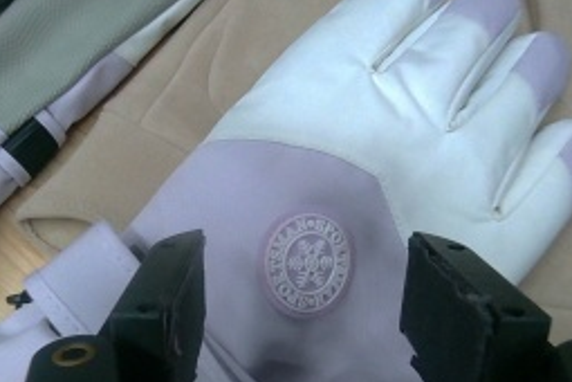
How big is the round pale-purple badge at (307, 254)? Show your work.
Real size ≈ 2.8 cm
Edge pixels: (307, 214), (307, 315)
Apparent size = 315 - 214 = 101 px
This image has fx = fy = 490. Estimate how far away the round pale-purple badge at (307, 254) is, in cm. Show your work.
Depth = focal length * real size / apparent size = 490 * 2.8 / 101 = 13.6 cm
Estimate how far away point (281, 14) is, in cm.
21.1
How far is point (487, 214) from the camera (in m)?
0.148
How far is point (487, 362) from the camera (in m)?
0.070
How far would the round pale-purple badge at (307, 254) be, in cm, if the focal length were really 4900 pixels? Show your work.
Depth = focal length * real size / apparent size = 4900 * 2.8 / 101 = 135.8 cm
